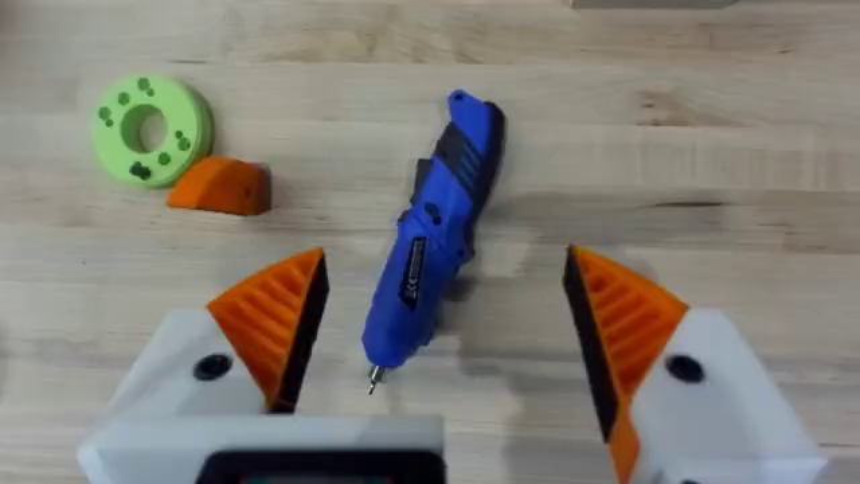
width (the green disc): 89 mm.
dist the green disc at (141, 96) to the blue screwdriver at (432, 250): 254 mm.
